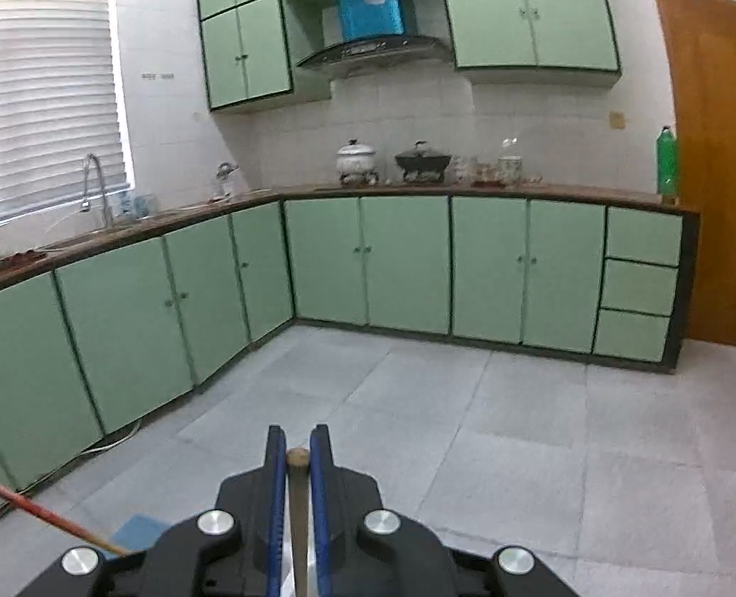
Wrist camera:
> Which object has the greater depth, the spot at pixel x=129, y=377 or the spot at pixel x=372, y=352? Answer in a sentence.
As for the spot at pixel x=129, y=377 and the spot at pixel x=372, y=352, the farther away is the spot at pixel x=372, y=352.
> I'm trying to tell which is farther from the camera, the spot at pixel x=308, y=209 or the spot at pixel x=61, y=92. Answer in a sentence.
When the spot at pixel x=308, y=209 and the spot at pixel x=61, y=92 are compared by camera distance, the farther is the spot at pixel x=308, y=209.
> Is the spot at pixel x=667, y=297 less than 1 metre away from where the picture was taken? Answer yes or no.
No.
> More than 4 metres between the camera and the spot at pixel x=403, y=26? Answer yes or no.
No.
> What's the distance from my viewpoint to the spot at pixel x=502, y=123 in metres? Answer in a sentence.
The estimated depth of the spot at pixel x=502, y=123 from the camera is 2.19 metres.
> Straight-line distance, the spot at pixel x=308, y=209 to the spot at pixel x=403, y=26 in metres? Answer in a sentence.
Measured in 3D, the distance from the spot at pixel x=308, y=209 to the spot at pixel x=403, y=26 is 1.16 metres.
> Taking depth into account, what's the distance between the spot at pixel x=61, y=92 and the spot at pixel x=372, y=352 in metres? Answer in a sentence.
A straight line from the spot at pixel x=61, y=92 to the spot at pixel x=372, y=352 would be 2.05 metres long.
